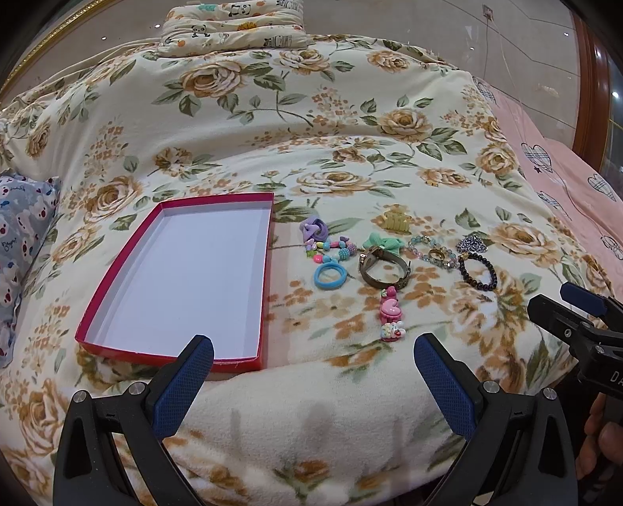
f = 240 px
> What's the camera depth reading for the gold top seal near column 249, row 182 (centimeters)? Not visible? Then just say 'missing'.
missing
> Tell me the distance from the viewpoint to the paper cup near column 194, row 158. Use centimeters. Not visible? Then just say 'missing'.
missing
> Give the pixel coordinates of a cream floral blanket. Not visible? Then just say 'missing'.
column 311, row 127
